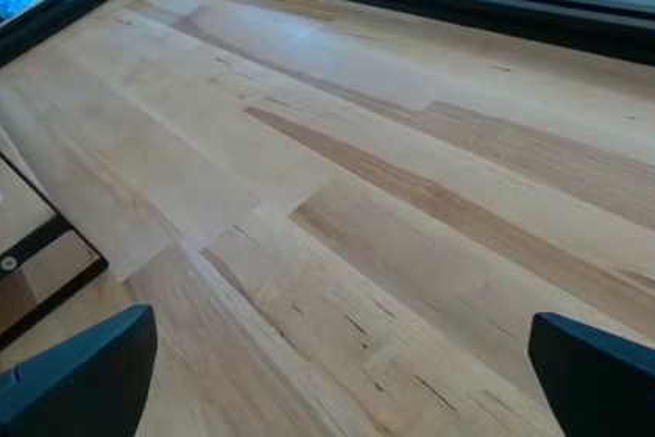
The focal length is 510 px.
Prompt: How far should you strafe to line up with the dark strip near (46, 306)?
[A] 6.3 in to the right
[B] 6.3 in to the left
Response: B

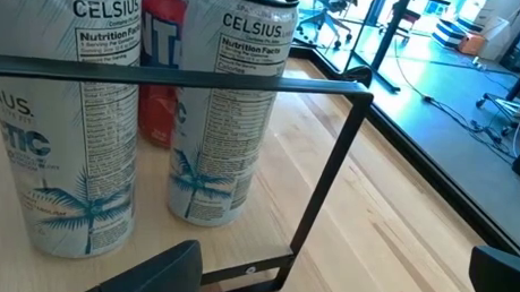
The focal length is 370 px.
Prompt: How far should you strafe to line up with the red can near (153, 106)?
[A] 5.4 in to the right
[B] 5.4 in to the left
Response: B

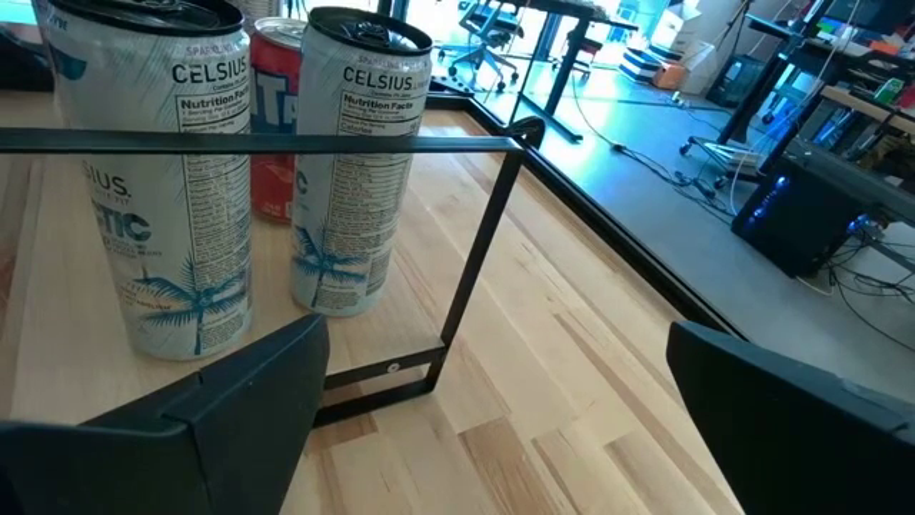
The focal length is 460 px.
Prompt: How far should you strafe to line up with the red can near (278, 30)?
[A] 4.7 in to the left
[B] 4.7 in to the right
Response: A

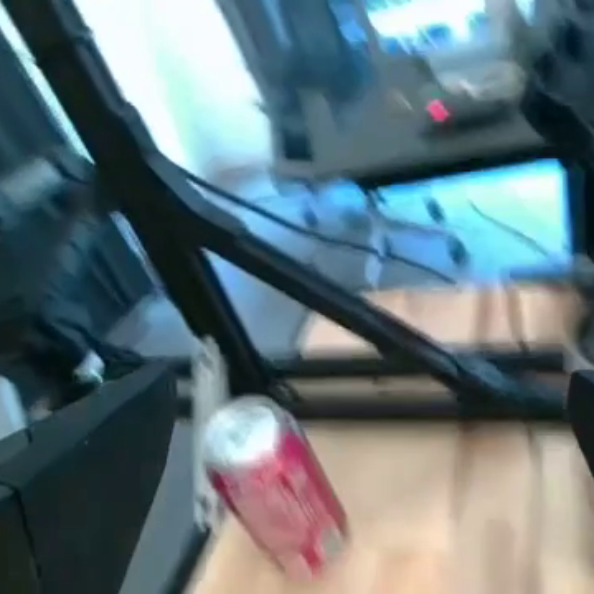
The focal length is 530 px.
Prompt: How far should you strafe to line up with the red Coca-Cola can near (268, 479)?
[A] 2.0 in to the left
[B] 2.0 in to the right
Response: A

